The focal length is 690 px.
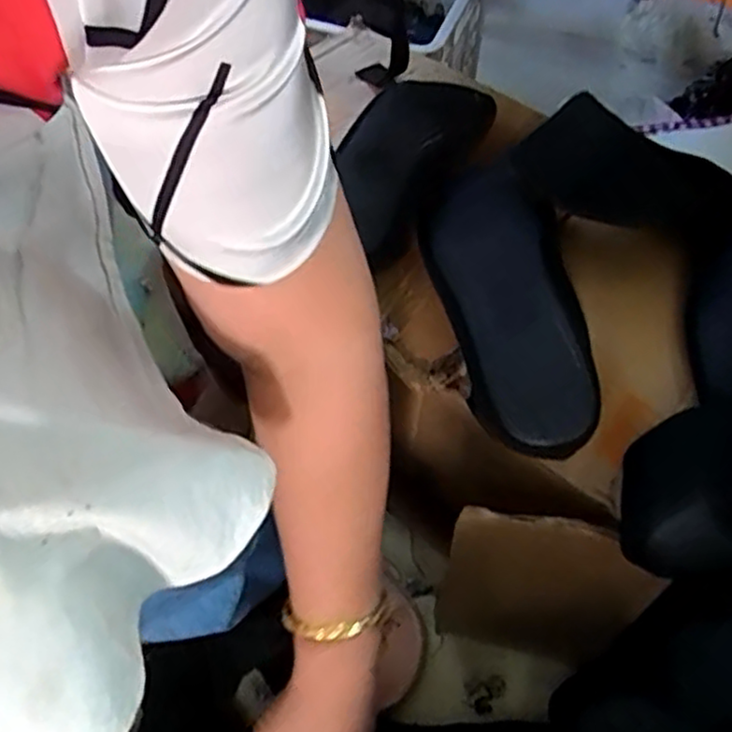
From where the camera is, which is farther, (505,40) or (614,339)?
(505,40)

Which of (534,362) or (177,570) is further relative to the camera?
(534,362)

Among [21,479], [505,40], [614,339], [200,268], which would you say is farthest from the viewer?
[505,40]

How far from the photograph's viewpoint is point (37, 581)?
0.261 metres

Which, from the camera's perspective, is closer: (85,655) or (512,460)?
(85,655)

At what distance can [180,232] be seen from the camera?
282 mm

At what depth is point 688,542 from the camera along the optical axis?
373mm

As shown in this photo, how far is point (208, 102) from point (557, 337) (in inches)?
9.87

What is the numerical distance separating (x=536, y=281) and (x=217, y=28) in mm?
258

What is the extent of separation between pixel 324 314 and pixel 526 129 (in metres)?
0.385

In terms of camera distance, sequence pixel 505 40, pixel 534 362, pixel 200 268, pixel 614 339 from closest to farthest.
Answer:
pixel 200 268
pixel 534 362
pixel 614 339
pixel 505 40

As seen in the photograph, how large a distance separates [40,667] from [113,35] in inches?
8.39

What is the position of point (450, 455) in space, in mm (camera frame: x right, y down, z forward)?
(67, 69, 550)

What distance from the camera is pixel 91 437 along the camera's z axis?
28.1cm

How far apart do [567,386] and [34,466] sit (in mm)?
271

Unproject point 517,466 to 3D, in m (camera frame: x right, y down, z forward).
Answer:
(0.107, 0.069, 0.486)

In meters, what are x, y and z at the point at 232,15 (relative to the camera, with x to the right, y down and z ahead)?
(-0.044, -0.115, 0.220)

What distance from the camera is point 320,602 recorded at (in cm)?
39.8

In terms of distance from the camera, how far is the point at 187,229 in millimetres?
279

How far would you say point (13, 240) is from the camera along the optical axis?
32.3cm

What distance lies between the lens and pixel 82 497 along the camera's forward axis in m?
0.266

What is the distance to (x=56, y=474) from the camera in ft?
0.867

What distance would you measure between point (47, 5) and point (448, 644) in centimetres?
60.0
